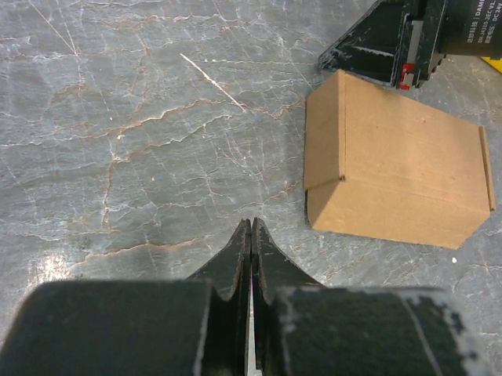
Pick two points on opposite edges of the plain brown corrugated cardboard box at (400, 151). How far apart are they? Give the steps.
Actual span ≈ 12.5 cm
Edge pixels: (389, 239), (408, 99)
Span in pixels = sqrt((408 - 389)^2 + (239 - 99)^2) = 141 px
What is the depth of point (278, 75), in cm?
28.3
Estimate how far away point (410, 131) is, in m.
0.264
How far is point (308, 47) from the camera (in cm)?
30.6
